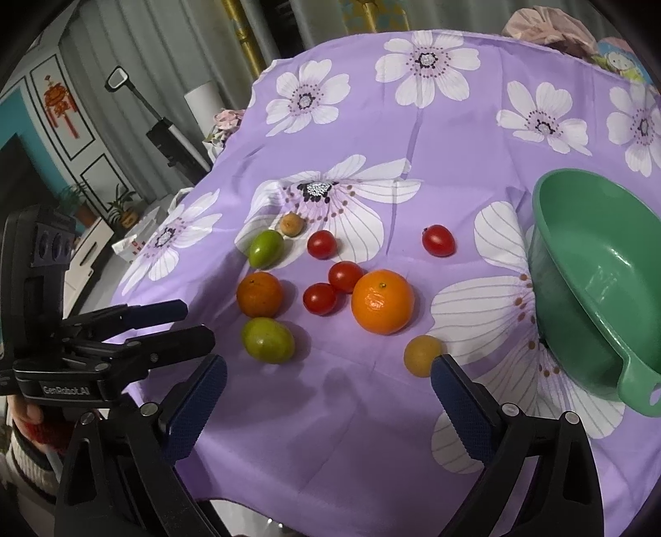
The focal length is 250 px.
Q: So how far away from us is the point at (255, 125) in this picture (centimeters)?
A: 61 cm
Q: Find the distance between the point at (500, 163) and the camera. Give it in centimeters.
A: 26 cm
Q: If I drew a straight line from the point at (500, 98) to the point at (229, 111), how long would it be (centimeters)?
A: 79 cm
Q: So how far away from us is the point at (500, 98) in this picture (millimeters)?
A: 341 mm
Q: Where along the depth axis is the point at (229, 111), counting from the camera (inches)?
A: 26 in
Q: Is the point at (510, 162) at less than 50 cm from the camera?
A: Yes
